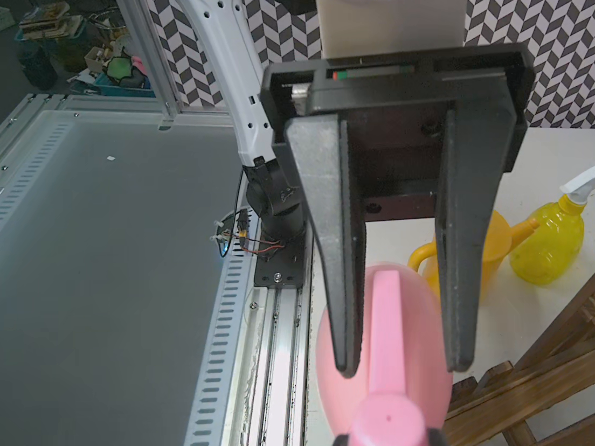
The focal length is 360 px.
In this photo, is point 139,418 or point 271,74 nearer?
point 271,74

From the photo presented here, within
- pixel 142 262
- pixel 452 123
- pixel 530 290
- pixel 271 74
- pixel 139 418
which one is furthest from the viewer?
pixel 142 262

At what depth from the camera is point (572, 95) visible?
2.307 feet

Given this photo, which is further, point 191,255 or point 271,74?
point 191,255

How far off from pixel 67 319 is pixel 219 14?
404mm

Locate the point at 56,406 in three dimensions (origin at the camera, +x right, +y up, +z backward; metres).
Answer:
(-0.268, -0.195, -0.451)

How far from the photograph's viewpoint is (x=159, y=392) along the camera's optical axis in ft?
1.474

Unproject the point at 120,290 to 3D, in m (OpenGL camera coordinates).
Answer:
(-0.239, -0.088, -0.541)

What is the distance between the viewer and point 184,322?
19.82 inches

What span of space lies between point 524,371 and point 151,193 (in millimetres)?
597

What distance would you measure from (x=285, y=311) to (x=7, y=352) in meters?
0.336

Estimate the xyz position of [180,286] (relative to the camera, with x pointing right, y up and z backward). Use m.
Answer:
(-0.158, -0.086, -0.537)

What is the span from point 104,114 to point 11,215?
0.257 meters

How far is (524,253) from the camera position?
463mm

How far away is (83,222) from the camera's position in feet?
2.041

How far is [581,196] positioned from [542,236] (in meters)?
0.072

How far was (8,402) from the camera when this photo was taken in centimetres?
45.7

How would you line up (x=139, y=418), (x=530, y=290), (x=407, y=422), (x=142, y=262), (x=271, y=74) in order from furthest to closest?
1. (x=142, y=262)
2. (x=530, y=290)
3. (x=139, y=418)
4. (x=271, y=74)
5. (x=407, y=422)

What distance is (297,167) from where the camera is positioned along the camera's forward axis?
12.4 cm

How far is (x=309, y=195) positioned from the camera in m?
0.118

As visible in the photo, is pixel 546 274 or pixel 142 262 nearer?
pixel 546 274

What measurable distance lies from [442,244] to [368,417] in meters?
0.066

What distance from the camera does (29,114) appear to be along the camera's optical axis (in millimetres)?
800
